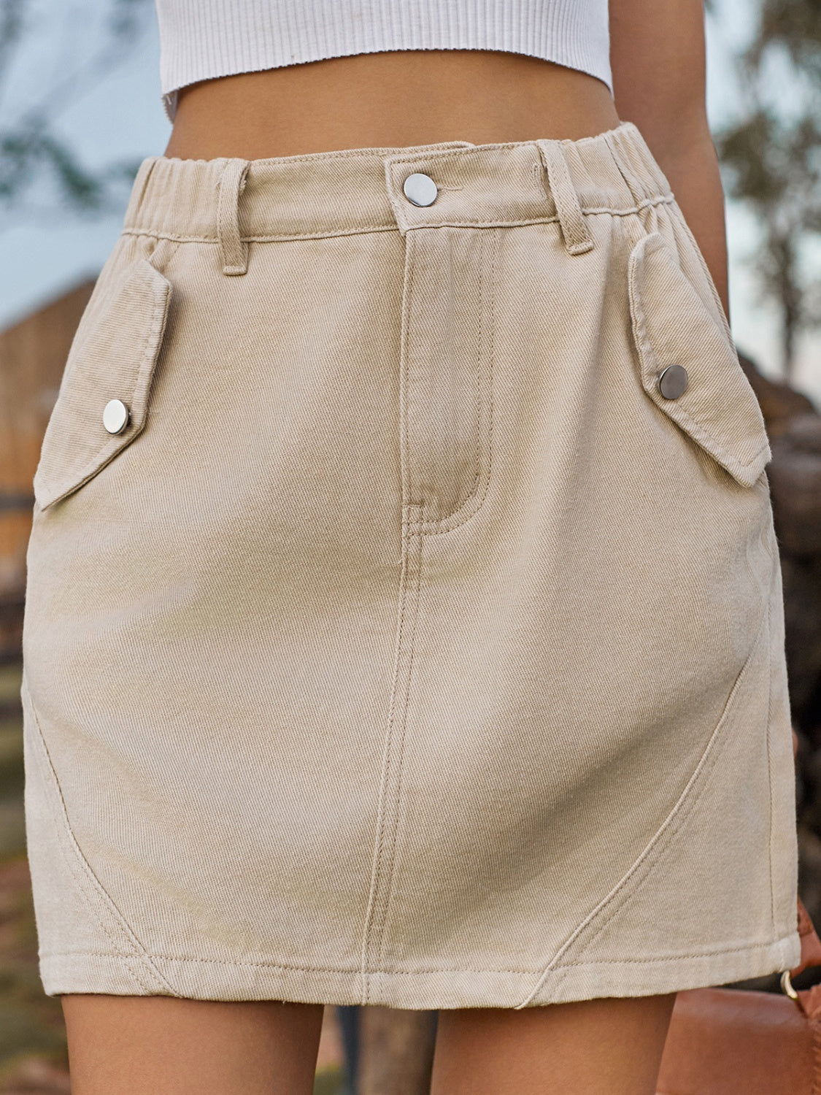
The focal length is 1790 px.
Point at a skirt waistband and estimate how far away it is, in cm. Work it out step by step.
Pixel: (382, 192)
Opposite edges: (128, 205), (663, 174)
Apparent size = sqrt((663 - 128)^2 + (205 - 174)^2) = 536 px
Actual size: about 25.3 cm
Depth = focal length * actual size / apparent size = 1790 * 25.3 / 536 = 84.5 cm
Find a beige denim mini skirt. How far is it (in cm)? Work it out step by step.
Pixel: (409, 596)
Opposite edges: (403, 149), (409, 1003)
Apparent size = sqrt((409 - 403)^2 + (1003 - 149)^2) = 854 px
Actual size: about 39.7 cm
Depth = focal length * actual size / apparent size = 1790 * 39.7 / 854 = 83.2 cm
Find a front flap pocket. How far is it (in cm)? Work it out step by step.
Pixel: (698, 359)
Opposite edges: (637, 243), (751, 484)
Apparent size = sqrt((751 - 637)^2 + (484 - 243)^2) = 267 px
Actual size: about 12.7 cm
Depth = focal length * actual size / apparent size = 1790 * 12.7 / 267 = 85.1 cm
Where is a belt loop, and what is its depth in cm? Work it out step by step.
Pixel: (231, 217)
Opposite edges: (231, 159), (231, 273)
Apparent size = 273 - 159 = 114 px
Actual size: about 5.4 cm
Depth = focal length * actual size / apparent size = 1790 * 5.4 / 114 = 84.8 cm
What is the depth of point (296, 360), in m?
0.833
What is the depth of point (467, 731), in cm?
81.8
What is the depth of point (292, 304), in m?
0.840
